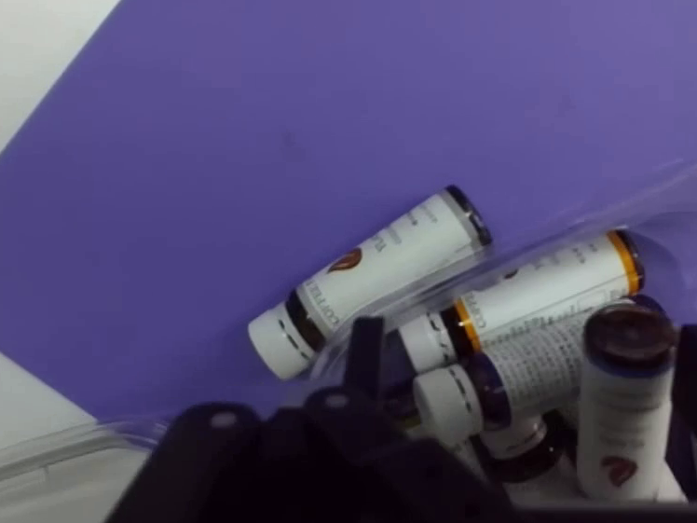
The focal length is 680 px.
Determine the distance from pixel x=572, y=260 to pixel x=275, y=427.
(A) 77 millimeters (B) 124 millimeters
(B) 124 millimeters

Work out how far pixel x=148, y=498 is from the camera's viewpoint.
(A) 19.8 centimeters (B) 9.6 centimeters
(B) 9.6 centimeters

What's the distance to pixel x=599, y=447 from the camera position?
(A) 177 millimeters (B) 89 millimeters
(A) 177 millimeters

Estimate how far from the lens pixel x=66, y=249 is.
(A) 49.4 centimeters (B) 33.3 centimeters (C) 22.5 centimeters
(C) 22.5 centimeters

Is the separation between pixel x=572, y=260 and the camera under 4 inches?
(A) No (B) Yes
(A) No

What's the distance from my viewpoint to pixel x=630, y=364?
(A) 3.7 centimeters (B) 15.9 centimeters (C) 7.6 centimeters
(B) 15.9 centimeters

